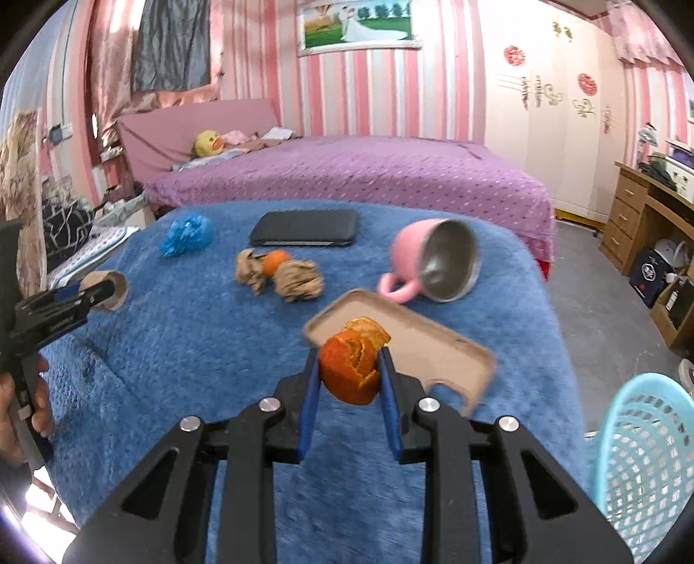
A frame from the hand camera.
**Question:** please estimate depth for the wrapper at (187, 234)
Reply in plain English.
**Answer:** Roughly 14 in.

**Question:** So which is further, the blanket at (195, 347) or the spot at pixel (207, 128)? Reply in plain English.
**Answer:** It's the spot at pixel (207, 128).

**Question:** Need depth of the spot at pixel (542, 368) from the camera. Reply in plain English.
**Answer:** It's roughly 7 in from the lens.

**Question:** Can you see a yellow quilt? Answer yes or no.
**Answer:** No.

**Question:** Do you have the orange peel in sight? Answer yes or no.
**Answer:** Yes.

